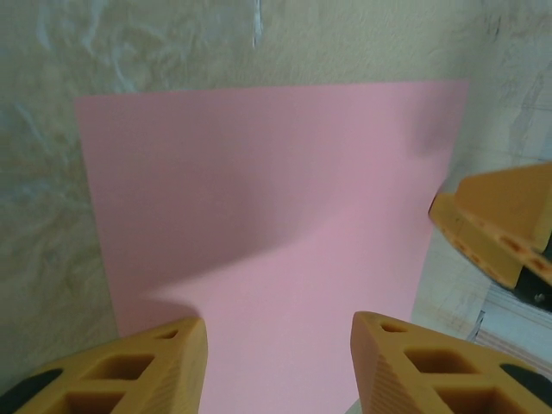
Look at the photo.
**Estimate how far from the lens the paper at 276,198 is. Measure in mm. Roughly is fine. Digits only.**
100

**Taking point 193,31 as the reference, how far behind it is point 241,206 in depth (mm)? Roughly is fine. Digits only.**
24

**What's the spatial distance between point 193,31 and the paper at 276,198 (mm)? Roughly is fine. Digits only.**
50

